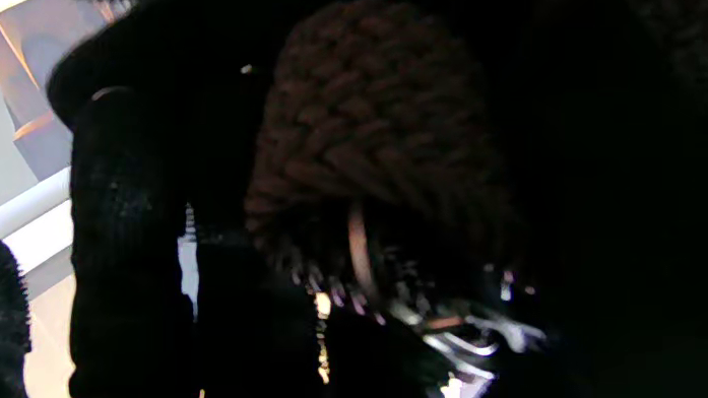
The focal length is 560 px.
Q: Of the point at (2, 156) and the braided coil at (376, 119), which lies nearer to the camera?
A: braided coil at (376, 119)
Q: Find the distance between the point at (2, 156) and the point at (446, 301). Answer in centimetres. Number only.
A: 33.2
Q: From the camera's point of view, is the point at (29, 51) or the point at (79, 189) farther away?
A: point at (29, 51)
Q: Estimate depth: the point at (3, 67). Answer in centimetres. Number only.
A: 31.7
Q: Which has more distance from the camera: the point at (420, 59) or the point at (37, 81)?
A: point at (37, 81)
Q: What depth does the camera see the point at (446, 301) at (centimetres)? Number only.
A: 8.0
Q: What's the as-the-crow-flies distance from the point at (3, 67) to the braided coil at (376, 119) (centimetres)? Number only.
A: 33.3
